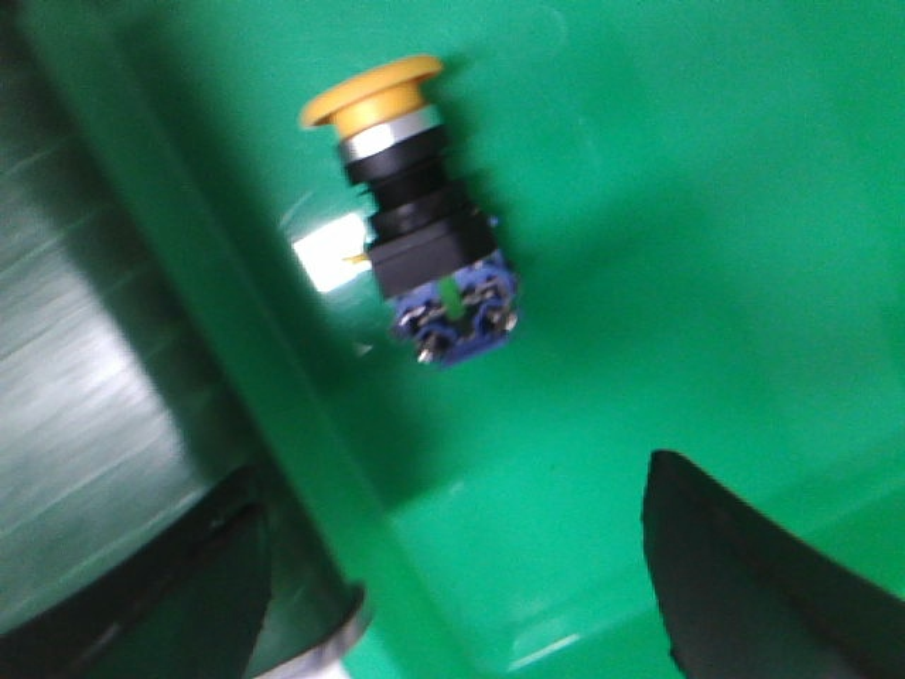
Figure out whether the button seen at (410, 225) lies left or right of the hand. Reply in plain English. Left for the button seen at (410, 225).
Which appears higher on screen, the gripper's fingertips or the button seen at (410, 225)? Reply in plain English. The button seen at (410, 225) is higher in the photo.
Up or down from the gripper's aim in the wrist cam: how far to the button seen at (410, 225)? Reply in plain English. Roughly 0.031m up.
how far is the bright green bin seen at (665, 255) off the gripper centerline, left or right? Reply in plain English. Roughly 0.065m right.
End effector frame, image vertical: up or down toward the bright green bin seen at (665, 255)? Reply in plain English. That's a move up.
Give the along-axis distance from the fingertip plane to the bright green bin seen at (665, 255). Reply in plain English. It's 0.111m.
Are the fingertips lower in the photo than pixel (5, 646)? No.
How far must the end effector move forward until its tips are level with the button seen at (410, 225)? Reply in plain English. 0.082m ahead.
